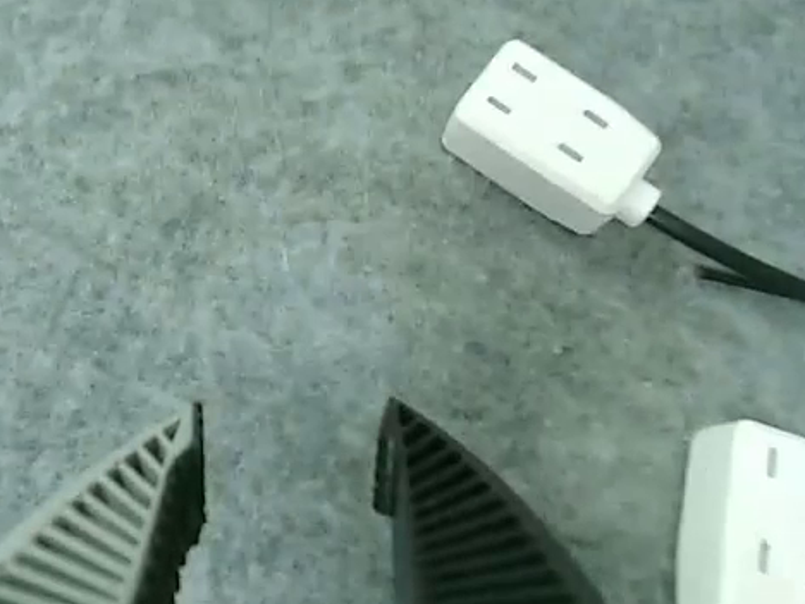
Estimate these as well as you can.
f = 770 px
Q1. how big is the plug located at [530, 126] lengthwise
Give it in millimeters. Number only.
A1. 56

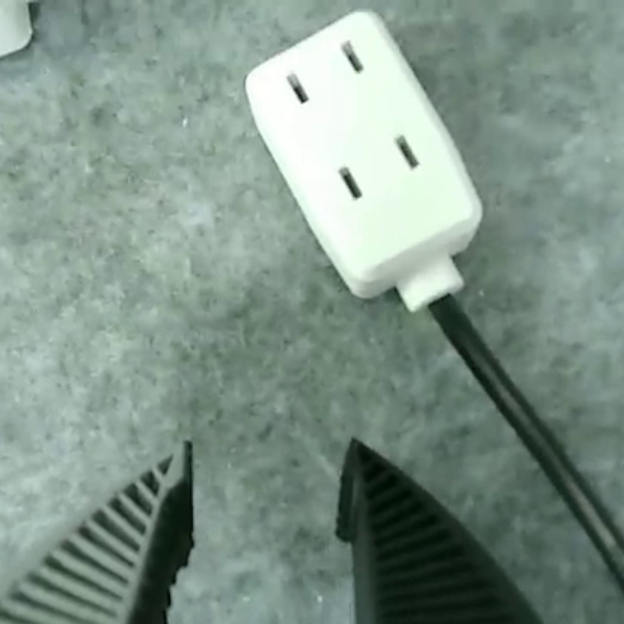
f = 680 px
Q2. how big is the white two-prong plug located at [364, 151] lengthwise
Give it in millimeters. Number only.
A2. 58

